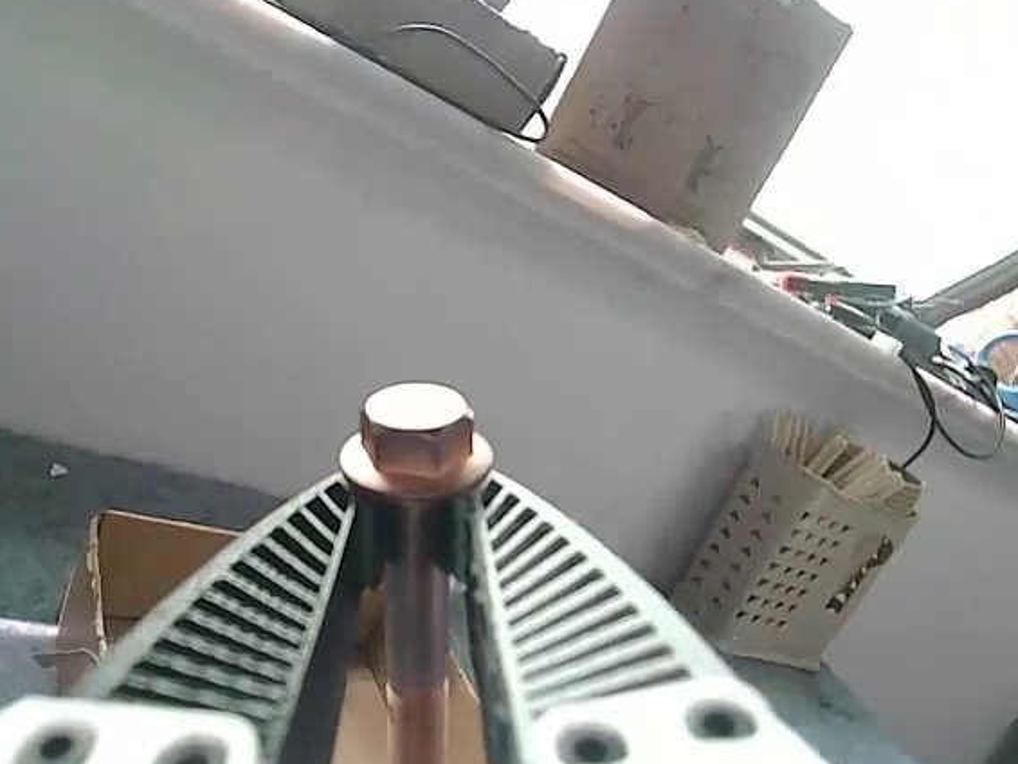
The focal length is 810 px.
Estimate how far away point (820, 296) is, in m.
0.662
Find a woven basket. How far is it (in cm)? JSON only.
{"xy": [797, 541], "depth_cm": 61.9}
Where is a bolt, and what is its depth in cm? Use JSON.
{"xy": [413, 462], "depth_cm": 11.8}
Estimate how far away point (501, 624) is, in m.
0.093
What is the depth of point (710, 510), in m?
0.682
